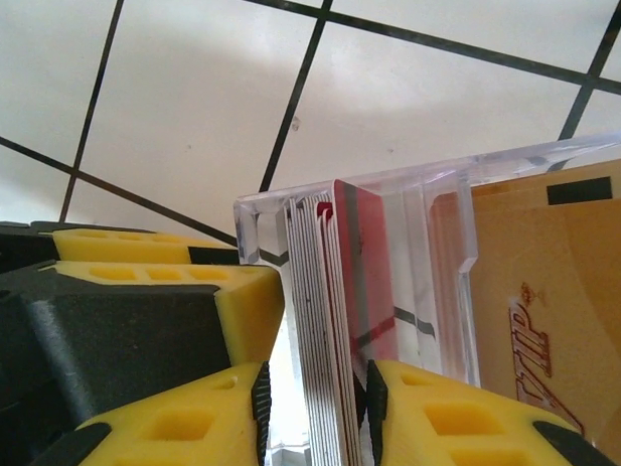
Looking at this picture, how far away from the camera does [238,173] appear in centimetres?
17.2

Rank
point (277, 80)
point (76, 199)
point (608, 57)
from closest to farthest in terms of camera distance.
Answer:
1. point (608, 57)
2. point (277, 80)
3. point (76, 199)

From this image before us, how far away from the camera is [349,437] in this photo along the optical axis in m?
0.10

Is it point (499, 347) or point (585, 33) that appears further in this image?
point (585, 33)

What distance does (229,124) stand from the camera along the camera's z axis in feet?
0.56

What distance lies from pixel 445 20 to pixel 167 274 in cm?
13.2

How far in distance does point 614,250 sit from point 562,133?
0.08 meters

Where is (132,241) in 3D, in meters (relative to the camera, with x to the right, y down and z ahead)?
(-0.058, 0.003, 0.130)

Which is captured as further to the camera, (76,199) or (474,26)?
(76,199)

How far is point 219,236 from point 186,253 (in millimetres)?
39

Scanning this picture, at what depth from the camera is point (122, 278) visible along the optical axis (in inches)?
3.74

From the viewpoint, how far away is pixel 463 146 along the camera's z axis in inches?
5.75

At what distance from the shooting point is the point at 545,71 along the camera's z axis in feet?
0.45

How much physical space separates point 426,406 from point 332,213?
49mm

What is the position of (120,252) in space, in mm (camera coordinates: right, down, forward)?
(-61, 6, 126)

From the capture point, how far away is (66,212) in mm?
200

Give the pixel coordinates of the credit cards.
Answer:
[329,323]

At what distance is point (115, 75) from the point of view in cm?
18.8
